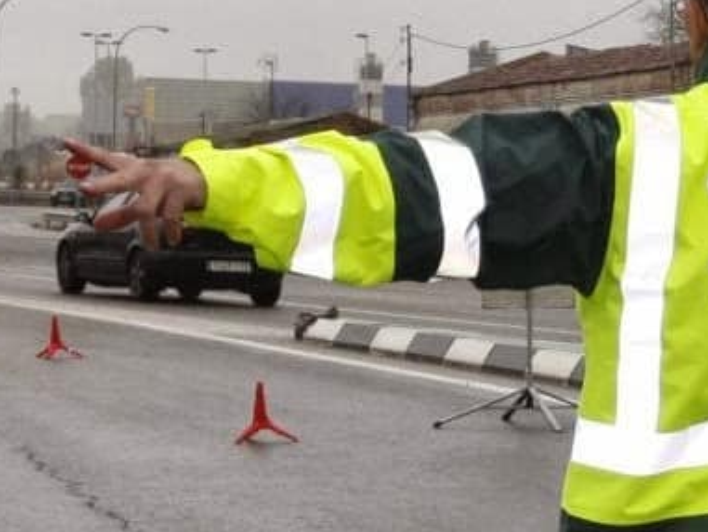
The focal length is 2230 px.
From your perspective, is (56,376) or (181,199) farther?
(56,376)

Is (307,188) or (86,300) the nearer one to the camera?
(307,188)

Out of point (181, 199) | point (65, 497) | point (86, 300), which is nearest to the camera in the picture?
point (181, 199)

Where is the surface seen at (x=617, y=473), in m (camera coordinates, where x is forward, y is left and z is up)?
(2.91, -0.34, -0.27)

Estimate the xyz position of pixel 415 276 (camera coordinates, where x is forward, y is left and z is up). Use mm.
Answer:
(2849, -78, -13)

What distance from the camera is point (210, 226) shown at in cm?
279

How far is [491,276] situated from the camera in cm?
283

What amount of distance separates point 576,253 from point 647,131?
0.61 feet

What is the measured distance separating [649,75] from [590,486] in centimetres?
5589

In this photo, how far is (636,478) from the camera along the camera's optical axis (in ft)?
9.50

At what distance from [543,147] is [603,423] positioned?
40cm

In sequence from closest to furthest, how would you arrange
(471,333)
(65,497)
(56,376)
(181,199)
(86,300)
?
(181,199)
(65,497)
(56,376)
(471,333)
(86,300)

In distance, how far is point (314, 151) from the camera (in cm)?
280

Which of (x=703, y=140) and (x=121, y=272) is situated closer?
(x=703, y=140)

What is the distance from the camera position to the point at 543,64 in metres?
71.7

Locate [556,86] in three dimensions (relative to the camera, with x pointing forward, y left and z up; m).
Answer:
(64.96, -5.90, 5.22)

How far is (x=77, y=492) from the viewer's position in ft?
35.7

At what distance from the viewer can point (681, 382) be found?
2886 mm

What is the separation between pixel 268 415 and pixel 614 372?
1164cm

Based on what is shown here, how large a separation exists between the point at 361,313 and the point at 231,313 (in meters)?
1.76

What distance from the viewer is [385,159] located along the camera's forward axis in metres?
2.81

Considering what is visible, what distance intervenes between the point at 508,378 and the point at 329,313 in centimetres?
442

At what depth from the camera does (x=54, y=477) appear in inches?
450
